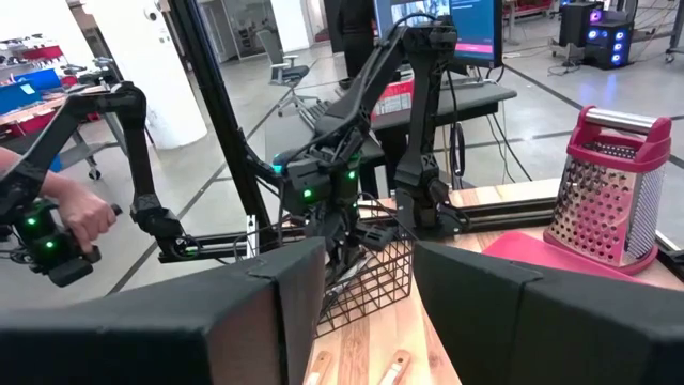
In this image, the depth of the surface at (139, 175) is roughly 0.7 m.
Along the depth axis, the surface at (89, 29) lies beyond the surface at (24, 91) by 1.1 m.
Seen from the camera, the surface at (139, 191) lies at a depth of 0.7 m.
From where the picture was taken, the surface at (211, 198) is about 3.1 m away.
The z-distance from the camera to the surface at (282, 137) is 1.3 m.
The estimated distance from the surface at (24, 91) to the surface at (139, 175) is 3.4 m.
